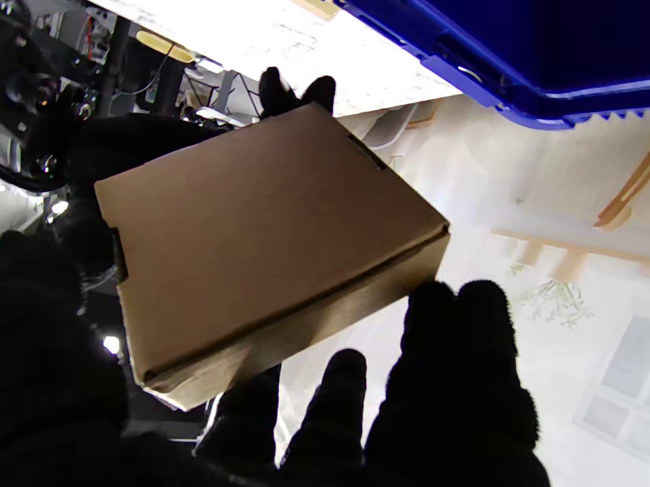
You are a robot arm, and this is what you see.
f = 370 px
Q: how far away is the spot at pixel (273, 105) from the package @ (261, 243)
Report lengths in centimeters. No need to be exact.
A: 11 cm
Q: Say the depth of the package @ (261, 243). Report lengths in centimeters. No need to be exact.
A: 11 cm or so.
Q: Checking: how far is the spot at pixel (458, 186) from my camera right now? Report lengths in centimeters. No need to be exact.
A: Around 70 cm.
